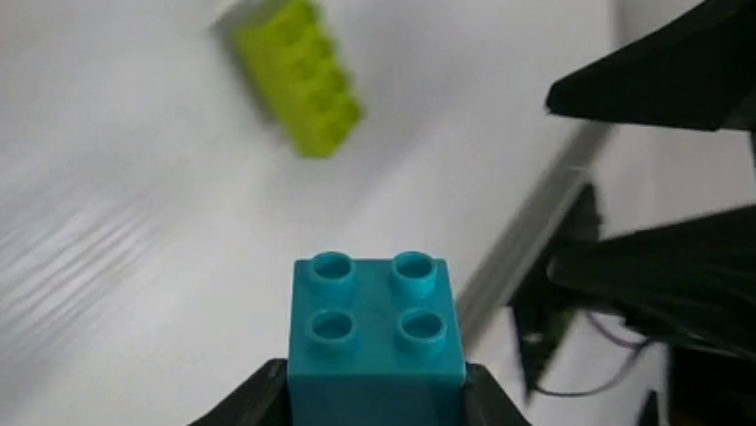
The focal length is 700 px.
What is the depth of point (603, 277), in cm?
20.5
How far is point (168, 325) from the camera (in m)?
0.29
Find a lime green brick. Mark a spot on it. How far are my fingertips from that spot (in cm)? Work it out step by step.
Where the fingertips would meet: at (363, 380), depth ≈ 14.9 cm
Lime green brick: at (287, 50), depth ≈ 27.8 cm
Ahead = object depth - fingertip depth = 27.8 - 14.9 = 12.9 cm
Right of the fingertips ≈ -3.5 cm
Down from the fingertips ≈ -11.7 cm
Straight-line distance = √(ahead² + right² + down²) = √(12.9² + (-3.5)² + (-11.7)²) = 17.8 cm
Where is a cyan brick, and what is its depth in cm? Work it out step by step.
Position in the image: (378, 371)
Edge pixels: (289, 348), (460, 344)
Size in pixels = √((460 - 289)² + (348 - 344)²) = 171 px
Physical size ≈ 3.1 cm
Distance from the camera = focal length · physical size / size in pixels = 700 · 3.1 / 171 = 12.7 cm
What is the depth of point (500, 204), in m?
0.54
